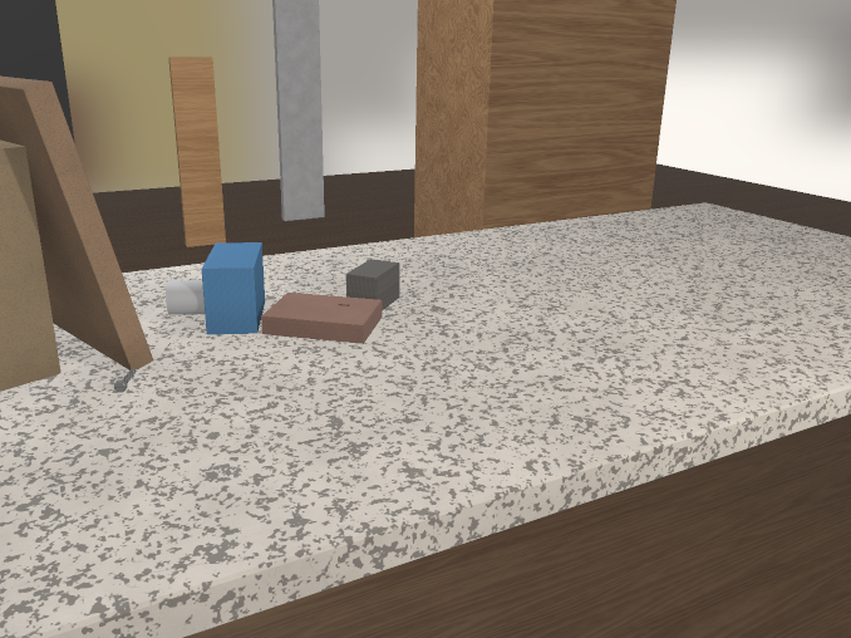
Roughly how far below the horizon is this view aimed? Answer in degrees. 21
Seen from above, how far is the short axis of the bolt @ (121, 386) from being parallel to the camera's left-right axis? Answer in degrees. 2
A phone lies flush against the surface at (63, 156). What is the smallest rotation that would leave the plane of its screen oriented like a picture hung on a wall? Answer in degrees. 0
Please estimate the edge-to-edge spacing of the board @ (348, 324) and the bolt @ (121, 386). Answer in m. 0.128
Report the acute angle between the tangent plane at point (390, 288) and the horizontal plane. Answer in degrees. 90
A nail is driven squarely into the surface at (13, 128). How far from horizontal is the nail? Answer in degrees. 13
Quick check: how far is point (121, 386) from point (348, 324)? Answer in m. 0.203
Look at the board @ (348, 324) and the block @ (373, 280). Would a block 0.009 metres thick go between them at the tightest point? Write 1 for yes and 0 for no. 0
